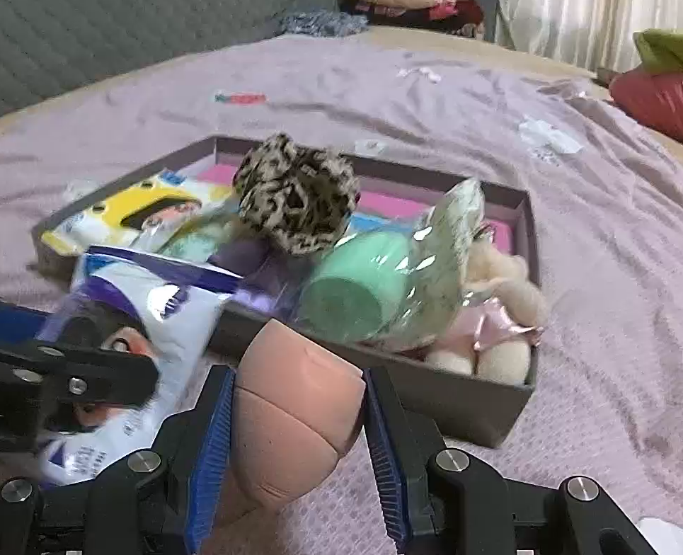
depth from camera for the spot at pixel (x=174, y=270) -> 16.4 cm
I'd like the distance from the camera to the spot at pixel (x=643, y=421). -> 19.0 cm
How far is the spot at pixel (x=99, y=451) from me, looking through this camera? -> 11.7 cm
